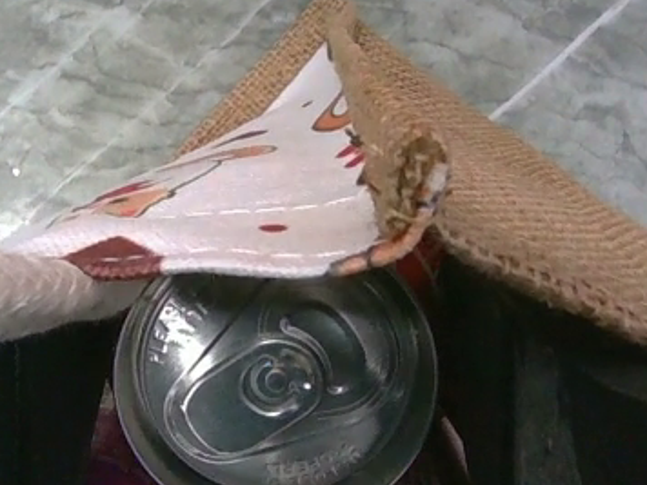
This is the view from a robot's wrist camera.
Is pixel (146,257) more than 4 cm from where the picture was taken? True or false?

true

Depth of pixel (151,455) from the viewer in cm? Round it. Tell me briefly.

Around 12 cm.

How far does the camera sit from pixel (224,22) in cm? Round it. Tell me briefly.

The camera is 21 cm from pixel (224,22).

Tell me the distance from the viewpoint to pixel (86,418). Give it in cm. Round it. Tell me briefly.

Its depth is about 12 cm.

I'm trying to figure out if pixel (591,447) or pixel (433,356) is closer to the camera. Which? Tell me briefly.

Pixel (591,447) is nearer.

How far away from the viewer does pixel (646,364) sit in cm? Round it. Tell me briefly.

Roughly 9 cm from the viewpoint.

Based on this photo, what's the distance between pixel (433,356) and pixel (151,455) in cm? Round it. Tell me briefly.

It comes to 5 cm.

